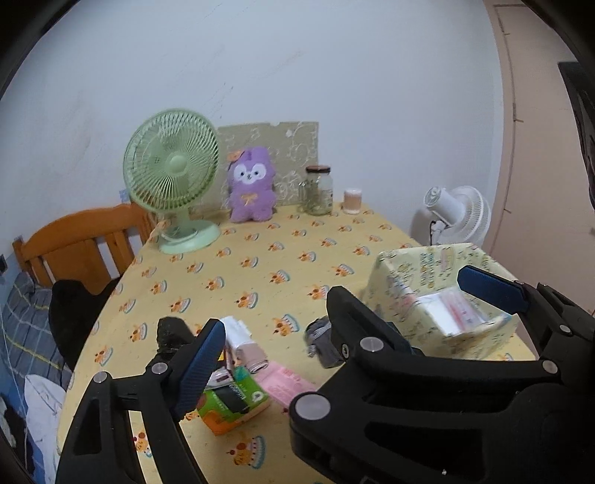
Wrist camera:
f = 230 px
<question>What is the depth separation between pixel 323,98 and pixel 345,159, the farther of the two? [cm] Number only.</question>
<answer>12.3</answer>
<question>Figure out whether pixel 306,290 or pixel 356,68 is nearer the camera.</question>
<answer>pixel 306,290</answer>
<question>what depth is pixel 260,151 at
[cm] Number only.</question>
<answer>62.2</answer>
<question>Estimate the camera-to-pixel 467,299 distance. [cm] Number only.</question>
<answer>30.6</answer>
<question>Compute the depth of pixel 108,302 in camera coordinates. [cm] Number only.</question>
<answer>33.6</answer>
